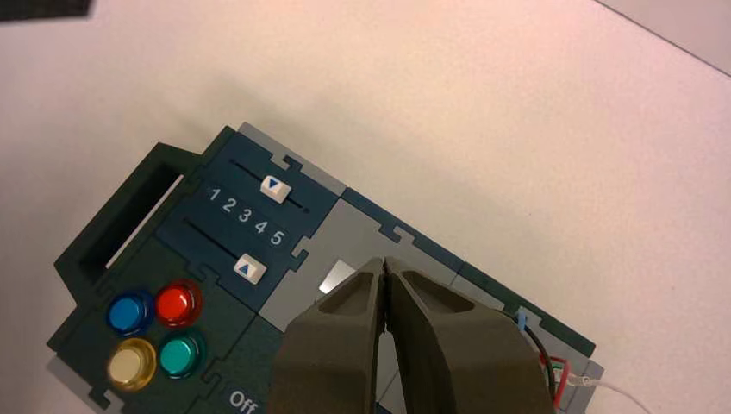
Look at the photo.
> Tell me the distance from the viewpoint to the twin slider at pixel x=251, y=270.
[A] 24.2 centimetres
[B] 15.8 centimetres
A
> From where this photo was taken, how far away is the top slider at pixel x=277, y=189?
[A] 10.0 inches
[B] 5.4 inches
A
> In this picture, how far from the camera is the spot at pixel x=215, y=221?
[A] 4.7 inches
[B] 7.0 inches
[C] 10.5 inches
C
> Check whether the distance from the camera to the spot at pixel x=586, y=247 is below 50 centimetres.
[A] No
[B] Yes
B
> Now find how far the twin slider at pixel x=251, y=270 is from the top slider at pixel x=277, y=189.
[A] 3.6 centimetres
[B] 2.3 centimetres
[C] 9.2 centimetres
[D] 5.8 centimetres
D
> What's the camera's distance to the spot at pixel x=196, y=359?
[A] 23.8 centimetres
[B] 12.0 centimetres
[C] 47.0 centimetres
A
